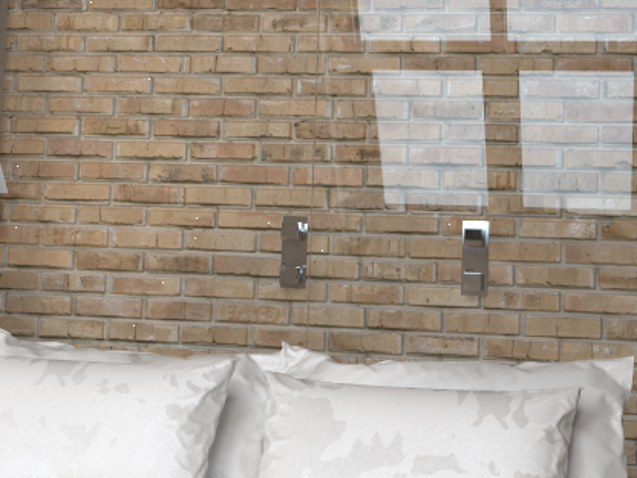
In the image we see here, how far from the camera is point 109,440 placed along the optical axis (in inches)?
121

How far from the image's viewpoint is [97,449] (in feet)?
10.1

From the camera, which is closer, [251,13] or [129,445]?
[129,445]

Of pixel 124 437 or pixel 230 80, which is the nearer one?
pixel 124 437

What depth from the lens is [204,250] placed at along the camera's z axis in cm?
368

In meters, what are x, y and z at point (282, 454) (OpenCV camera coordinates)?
(-0.08, 0.47, 3.02)

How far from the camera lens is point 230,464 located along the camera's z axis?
128 inches

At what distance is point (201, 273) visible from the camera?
12.1 feet

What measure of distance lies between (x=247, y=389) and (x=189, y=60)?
94 centimetres

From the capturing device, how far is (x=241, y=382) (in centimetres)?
338

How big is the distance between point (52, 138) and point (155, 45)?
1.28 feet

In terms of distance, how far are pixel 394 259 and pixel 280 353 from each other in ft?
1.32

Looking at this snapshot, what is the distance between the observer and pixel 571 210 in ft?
11.4

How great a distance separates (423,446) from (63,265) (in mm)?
1284

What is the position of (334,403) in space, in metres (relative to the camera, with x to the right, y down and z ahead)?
(0.04, 0.37, 3.07)

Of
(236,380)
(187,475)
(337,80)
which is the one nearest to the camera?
(187,475)

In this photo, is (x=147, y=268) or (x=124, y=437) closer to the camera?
(x=124, y=437)

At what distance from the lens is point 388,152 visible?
3.58 metres

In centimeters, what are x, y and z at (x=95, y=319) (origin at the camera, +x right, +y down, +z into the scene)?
(-61, 22, 375)

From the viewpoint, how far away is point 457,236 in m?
3.54

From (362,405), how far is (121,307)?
94 centimetres

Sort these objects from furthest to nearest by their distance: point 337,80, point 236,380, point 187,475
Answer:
point 337,80
point 236,380
point 187,475

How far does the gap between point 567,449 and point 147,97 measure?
1.51 m
